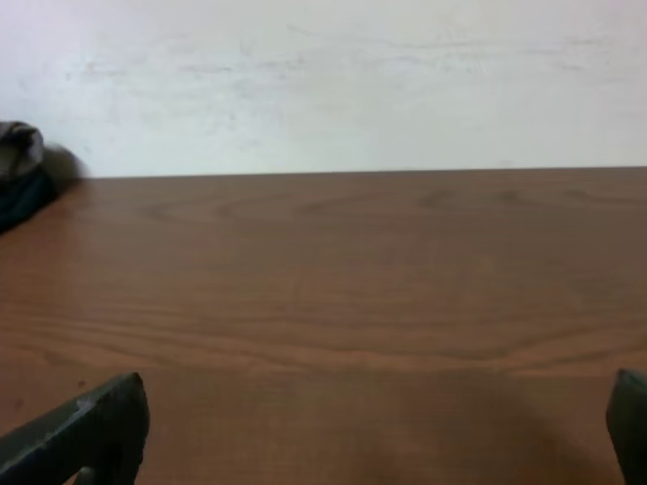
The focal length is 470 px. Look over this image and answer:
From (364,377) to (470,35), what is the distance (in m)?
0.40

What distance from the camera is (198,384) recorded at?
13.23 inches

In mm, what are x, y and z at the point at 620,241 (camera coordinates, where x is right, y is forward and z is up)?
(283, 417, 1)

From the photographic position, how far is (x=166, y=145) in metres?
0.65

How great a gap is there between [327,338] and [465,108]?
0.34 metres

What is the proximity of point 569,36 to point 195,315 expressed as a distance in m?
0.48

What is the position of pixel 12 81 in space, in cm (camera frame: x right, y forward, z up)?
(-40.2, 65.1, 21.0)

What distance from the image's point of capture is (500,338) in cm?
33.3

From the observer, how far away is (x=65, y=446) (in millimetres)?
78

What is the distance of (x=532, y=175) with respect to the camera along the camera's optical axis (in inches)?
22.06

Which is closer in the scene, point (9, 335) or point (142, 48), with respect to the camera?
point (9, 335)

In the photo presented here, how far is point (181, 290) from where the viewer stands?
0.44 meters

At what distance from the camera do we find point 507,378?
30.2cm

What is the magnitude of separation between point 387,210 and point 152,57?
1.136 feet

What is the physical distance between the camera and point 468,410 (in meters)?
0.29

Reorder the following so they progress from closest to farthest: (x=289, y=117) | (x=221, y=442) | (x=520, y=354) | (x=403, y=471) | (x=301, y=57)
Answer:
(x=403, y=471) → (x=221, y=442) → (x=520, y=354) → (x=301, y=57) → (x=289, y=117)

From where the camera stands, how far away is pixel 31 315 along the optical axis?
1.422ft

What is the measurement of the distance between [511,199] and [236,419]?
0.37 metres

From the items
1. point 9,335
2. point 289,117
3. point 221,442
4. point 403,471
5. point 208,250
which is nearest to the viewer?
point 403,471

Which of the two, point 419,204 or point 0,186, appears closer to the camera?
point 419,204

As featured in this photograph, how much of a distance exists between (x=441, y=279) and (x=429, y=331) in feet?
0.22

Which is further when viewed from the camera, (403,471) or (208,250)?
(208,250)

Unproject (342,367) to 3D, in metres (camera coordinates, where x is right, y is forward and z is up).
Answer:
(0.015, 0.332, -0.088)
